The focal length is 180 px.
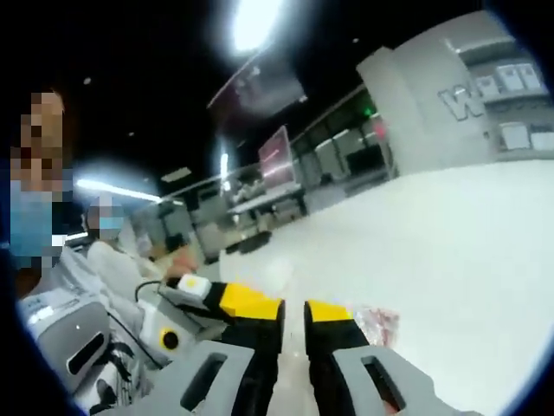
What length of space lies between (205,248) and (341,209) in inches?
142.17

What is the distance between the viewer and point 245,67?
62.6 centimetres

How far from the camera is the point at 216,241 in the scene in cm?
371.7

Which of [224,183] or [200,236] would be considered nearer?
[200,236]

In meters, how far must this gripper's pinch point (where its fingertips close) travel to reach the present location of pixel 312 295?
0.111

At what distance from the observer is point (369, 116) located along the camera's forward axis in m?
3.091

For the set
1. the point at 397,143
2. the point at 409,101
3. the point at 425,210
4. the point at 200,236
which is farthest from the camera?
the point at 200,236

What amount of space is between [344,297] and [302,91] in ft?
2.099

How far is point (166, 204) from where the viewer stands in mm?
4298

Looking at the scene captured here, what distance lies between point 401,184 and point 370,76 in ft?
9.319

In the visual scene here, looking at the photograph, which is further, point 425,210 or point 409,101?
point 409,101

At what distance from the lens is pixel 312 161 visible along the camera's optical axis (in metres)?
4.926

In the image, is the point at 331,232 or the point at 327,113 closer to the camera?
the point at 331,232

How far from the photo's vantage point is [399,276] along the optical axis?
18.9 centimetres

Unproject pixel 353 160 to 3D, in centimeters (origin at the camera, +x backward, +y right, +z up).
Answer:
(-313.1, 120.4, 100.2)

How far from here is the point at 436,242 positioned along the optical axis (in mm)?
214

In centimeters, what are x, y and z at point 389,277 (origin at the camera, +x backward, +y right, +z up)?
(-19.7, 12.7, -7.9)

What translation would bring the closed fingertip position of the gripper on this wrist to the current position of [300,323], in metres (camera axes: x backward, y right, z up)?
(-0.048, 0.003, -0.063)

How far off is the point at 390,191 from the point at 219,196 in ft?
15.157

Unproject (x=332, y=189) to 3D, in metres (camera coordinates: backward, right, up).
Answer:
(-2.373, 0.592, 0.342)

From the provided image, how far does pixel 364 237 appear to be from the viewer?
1.153 ft

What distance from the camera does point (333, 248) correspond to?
361mm

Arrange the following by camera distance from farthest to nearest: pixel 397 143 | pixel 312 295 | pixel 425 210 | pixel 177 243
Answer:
pixel 177 243, pixel 397 143, pixel 425 210, pixel 312 295

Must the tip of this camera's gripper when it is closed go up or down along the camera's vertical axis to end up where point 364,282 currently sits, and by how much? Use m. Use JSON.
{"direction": "down", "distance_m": 0.031}

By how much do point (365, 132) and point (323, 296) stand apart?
3.936m

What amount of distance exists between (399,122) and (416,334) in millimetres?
3206

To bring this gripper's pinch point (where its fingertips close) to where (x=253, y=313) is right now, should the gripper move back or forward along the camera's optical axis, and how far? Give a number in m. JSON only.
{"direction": "back", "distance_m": 0.039}
